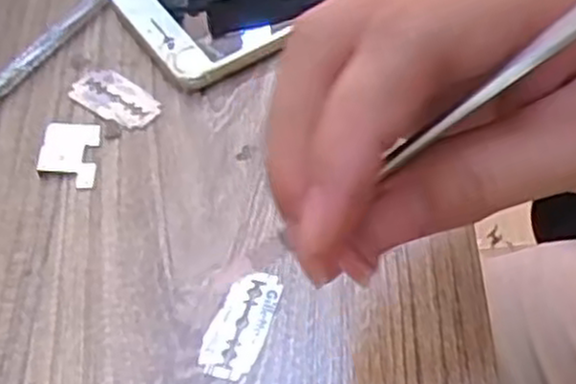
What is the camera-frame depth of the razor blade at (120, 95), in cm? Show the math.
Edge pixels: (79, 77), (153, 121)
Physical span parallel to the image plane ≈ 3.7 cm
Span in the image = √((153 − 79)² + (121 − 77)²) = 86 px
Focal length ≈ 760 px
Depth = focal length × physical span / span in the image = 760 × 3.7 / 86 = 32.7 cm
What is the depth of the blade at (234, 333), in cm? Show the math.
Edge pixels: (264, 272), (216, 378)
Physical span parallel to the image plane ≈ 4.1 cm
Span in the image = √((264 − 216)² + (378 − 272)²) = 116 px
Depth = focal length × physical span / span in the image = 760 × 4.1 / 116 = 26.9 cm
